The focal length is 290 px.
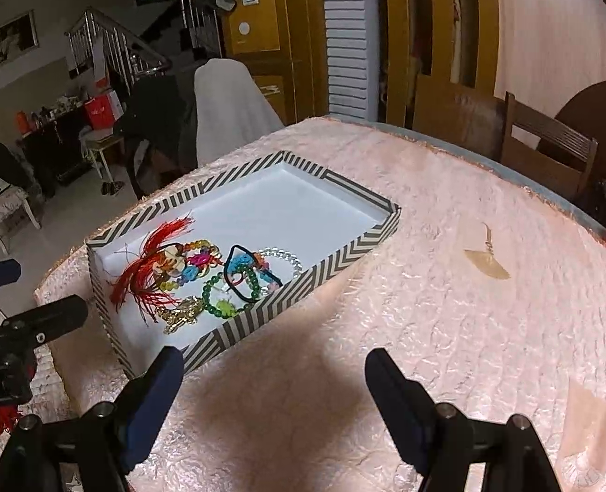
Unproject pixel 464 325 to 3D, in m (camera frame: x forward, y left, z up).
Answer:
(0.246, -0.164, -0.074)

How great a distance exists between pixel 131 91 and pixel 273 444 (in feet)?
4.017

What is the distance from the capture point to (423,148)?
57.6 cm

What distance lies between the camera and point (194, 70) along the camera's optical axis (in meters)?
0.845

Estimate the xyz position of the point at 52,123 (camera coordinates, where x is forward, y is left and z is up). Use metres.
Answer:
(2.036, 2.671, 1.476)

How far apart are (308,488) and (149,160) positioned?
1.190 m

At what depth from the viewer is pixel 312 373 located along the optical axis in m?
0.216

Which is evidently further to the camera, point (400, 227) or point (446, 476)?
point (400, 227)

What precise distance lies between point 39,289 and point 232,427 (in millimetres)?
355

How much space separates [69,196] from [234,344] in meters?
3.139

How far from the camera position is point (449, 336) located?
237mm

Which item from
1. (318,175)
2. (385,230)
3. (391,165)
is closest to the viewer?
(385,230)

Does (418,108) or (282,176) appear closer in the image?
(282,176)

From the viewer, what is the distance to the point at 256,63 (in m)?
1.136

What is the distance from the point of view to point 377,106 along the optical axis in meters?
1.207

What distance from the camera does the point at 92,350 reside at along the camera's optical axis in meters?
0.219

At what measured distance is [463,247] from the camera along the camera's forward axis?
33.2cm

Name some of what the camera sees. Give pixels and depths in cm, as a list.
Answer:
- box (331,263): 27.5 cm
